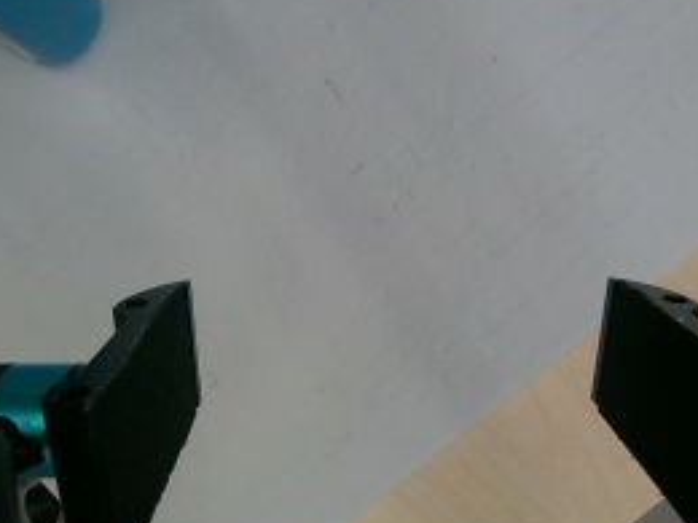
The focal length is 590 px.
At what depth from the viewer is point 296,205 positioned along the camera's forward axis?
29.3cm

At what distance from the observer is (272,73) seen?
28.8 cm

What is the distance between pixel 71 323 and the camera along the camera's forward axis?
11.25 inches

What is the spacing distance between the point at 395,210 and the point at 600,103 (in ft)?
0.389

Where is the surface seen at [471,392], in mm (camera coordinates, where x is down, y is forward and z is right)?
(69, 306, 64)

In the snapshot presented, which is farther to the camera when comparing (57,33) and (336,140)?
(336,140)

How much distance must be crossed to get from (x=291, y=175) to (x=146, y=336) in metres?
0.216

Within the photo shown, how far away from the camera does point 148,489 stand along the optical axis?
0.264ft

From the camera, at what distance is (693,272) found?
0.318 m

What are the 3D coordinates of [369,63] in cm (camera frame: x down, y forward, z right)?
(-9.8, 29.3, 1.0)

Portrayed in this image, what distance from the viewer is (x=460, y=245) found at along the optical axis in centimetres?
30.2

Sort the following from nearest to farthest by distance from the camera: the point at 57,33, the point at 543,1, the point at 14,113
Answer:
the point at 57,33 < the point at 14,113 < the point at 543,1

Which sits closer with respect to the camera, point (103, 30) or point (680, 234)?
point (103, 30)

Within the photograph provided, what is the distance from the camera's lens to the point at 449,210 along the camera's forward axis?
0.300 metres

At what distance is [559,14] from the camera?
300 millimetres

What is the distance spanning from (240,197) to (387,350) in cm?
10.8

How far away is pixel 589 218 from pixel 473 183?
0.064 m
